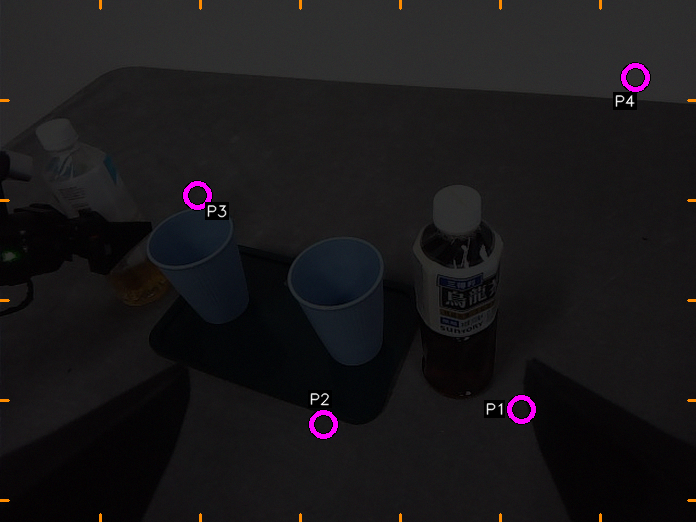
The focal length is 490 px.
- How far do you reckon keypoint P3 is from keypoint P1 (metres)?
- Best guess: 0.509 m.
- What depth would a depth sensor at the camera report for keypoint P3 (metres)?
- It's 0.699 m away.
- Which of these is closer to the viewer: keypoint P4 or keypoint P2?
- keypoint P2
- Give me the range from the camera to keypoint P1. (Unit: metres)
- 0.427 m.
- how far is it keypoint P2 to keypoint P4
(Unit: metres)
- They're about 0.632 m apart.
